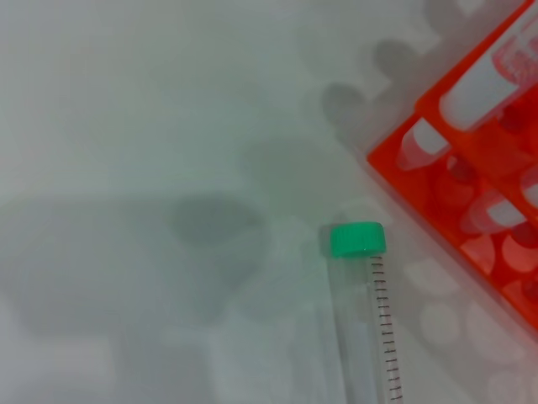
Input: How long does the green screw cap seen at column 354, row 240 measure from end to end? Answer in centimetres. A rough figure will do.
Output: 2 centimetres
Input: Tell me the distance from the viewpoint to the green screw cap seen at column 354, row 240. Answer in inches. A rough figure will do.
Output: 8 inches
